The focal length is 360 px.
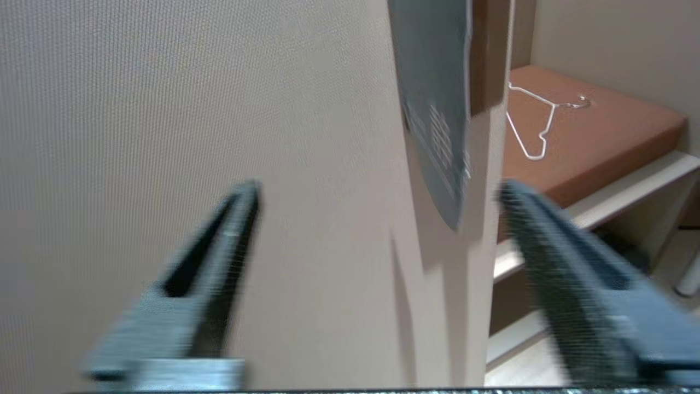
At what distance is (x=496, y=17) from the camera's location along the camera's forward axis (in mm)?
235

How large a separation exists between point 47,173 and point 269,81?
0.404 ft

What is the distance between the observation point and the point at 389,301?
1.232 ft

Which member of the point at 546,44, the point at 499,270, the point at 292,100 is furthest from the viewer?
the point at 546,44

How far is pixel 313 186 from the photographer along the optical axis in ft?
0.844

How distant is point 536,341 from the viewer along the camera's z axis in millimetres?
959

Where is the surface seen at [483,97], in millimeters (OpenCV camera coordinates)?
(100, -79, 269)

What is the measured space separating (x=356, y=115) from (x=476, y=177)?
5.89 inches

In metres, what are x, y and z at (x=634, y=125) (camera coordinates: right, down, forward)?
(0.606, -0.163, 0.752)

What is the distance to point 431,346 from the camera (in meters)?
0.475

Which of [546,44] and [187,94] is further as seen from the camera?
[546,44]

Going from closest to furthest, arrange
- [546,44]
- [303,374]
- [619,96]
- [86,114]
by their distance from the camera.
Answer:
[86,114]
[303,374]
[619,96]
[546,44]

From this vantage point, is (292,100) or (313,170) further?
(313,170)

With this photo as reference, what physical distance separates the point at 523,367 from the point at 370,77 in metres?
0.962

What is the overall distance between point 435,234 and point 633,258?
3.079 feet

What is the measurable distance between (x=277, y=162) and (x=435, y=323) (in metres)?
0.317

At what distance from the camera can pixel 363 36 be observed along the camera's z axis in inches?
8.58

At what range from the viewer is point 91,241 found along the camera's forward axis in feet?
0.679

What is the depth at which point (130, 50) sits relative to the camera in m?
0.169

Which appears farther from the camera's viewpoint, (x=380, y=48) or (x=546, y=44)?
(x=546, y=44)

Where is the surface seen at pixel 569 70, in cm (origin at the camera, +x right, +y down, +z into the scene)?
(60.0, -36.0, 96.7)

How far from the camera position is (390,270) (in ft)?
1.147

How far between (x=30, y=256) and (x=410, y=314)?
1.118 feet
